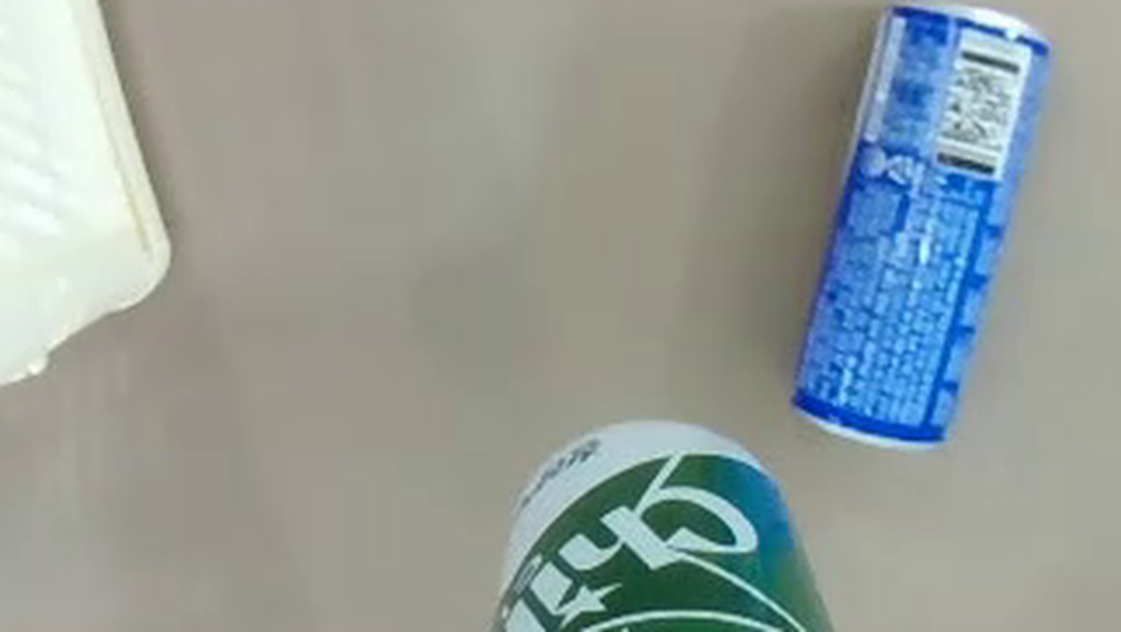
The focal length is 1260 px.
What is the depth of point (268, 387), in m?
0.413
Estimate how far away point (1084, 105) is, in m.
0.392
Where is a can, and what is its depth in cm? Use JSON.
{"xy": [956, 71], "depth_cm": 33.9}
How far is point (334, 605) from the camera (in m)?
0.439
